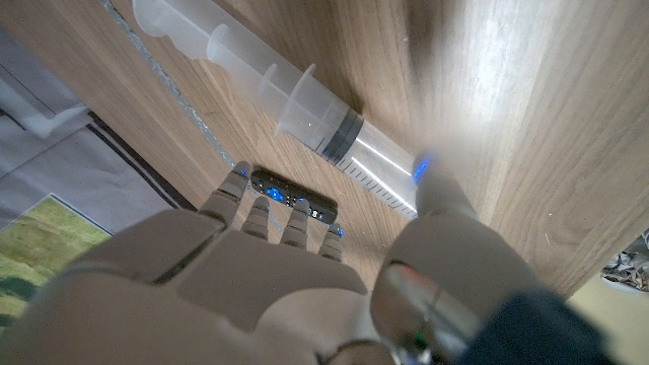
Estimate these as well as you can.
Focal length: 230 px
how far away is the point at (450, 145) from the camera in this shot Answer: around 19.7 cm
Measure the point at (426, 124) to the point at (450, 145), straight line. Answer: around 2.9 cm
how far away is the point at (483, 145) from the camera in this shot Answer: around 18.7 cm
The point at (483, 145) is how far from the point at (385, 27)? Answer: around 11.6 cm
Where along the depth axis is the point at (531, 42), counting from the camera? Answer: around 13.2 cm
Who's closer to the camera, the point at (417, 60) or the point at (426, 124)? Answer: the point at (417, 60)
Quick one: depth of the point at (226, 38)? Answer: around 17.3 cm
